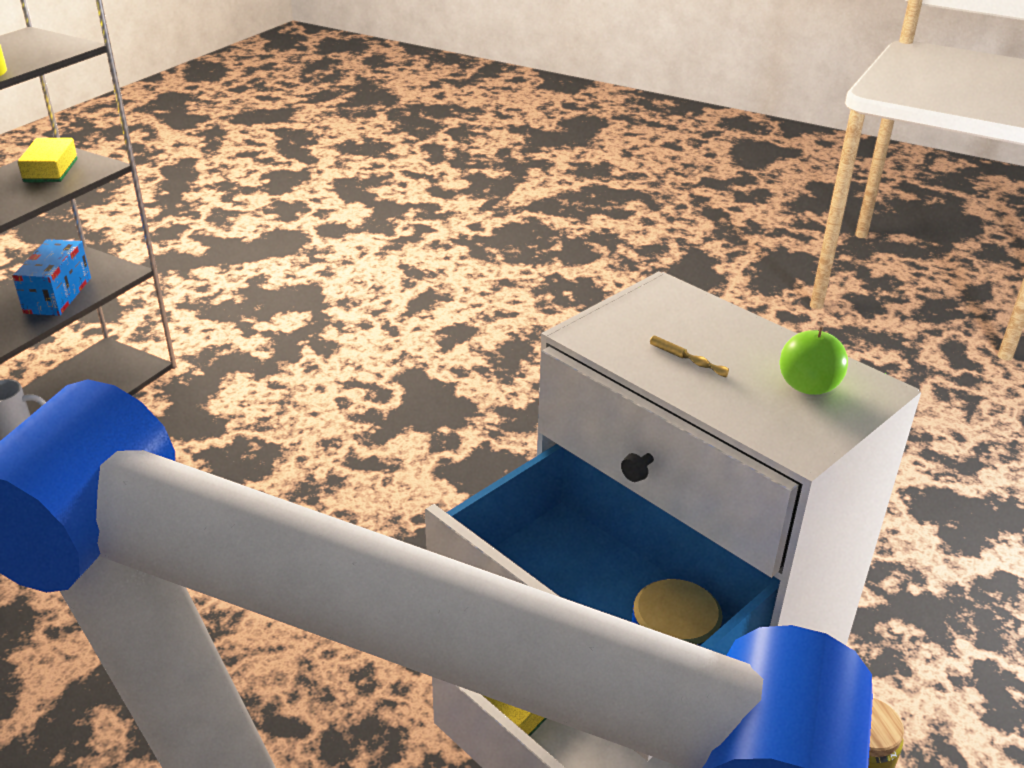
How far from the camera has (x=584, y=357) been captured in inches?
40.20

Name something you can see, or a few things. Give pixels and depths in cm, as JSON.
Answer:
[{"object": "can", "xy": [678, 610], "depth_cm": 100.8}]

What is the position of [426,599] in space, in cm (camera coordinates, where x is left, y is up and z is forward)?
(5.7, -14.3, 69.5)

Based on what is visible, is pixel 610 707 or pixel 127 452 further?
pixel 127 452

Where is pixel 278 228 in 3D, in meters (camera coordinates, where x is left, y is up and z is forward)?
(0.554, 0.369, 2.489)

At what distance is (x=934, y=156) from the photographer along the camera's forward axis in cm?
290.5

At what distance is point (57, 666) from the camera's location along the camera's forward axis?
142.3cm

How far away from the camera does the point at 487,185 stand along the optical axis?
8.873 ft

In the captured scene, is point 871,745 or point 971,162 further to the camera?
point 971,162

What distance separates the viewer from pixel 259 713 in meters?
1.366

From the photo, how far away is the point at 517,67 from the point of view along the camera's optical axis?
3.459 meters

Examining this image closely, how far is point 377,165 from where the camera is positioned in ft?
9.175

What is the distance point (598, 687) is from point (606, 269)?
1.737 metres

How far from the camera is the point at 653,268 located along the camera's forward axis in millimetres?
2358

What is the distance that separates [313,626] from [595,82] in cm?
290.1

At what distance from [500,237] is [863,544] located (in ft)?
5.071

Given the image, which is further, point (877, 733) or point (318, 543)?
point (877, 733)

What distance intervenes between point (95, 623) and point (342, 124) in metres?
2.449
